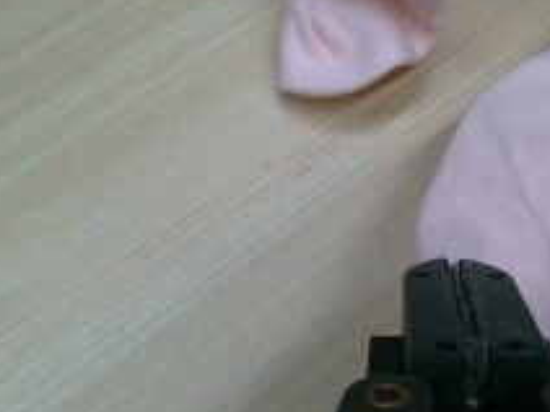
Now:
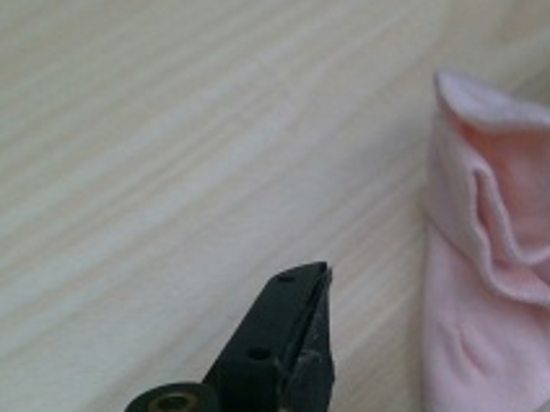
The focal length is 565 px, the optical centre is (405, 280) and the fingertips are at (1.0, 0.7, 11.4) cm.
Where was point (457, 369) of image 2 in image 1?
[308, 47]
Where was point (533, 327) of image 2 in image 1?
[380, 8]
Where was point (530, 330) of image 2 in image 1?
[377, 10]
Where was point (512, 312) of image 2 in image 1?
out of view
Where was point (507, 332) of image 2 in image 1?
[356, 13]
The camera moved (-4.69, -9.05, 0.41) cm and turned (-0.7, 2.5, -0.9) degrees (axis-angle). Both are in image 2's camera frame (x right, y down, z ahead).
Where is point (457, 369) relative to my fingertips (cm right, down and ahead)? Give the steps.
Same point in image 1: (308, 47)
Lens distortion: small
Corrected for the turn = (308, 47) rotated by (0.7, -2.5, 0.9) degrees = (286, 35)
Parallax in y = 35 - 369 = -334 px
Pixels from centre = 35 - 280 = -245 px
Depth = (focal length · move down - pixels from centre · move ahead) / parallax = (565 · (-9.05) - (-245) · 0.41) / (-334) = (-5113.25 - (-100.45)) / (-334) = -5012.8 / (-334) = 15.0 cm
Right of the camera = (x - centre x) · depth / focal length = (457 - 405) · 15.0 / 565 = 1.4 cm
Down from the camera = (y - centre y) · depth / focal length = (369 - 280) · 15.0 / 565 = 2.4 cm
Offset = (right, down, depth) - fingertips = (1.4, 2.4, 15.0) - (1.0, 0.7, 11.4) = (0.4, 1.7, 3.6) cm
Would the fingertips close on that exact spot? no
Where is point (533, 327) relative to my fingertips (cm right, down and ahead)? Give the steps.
Same point in image 1: (380, 8)
Lens distortion: small
Corrected for the turn = (380, 8) rotated by (0.7, -2.5, 0.9) degrees = (359, -2)
Parallax in y = -2 - 327 = -329 px
Pixels from centre = -2 - 280 = -282 px
Depth = (focal length · move down - pixels from centre · move ahead) / parallax = (565 · (-9.05) - (-282) · 0.41) / (-329) = (-5113.25 - (-115.62)) / (-329) = -4997.63 / (-329) = 15.2 cm
Right of the camera = (x - centre x) · depth / focal length = (533 - 405) · 15.2 / 565 = 3.4 cm
Down from the camera = (y - centre y) · depth / focal length = (327 - 280) · 15.2 / 565 = 1.3 cm
Offset = (right, down, depth) - fingertips = (3.4, 1.3, 15.2) - (1.0, 0.7, 11.4) = (2.4, 0.6, 3.8) cm
Would the fingertips close on that exact spot? no
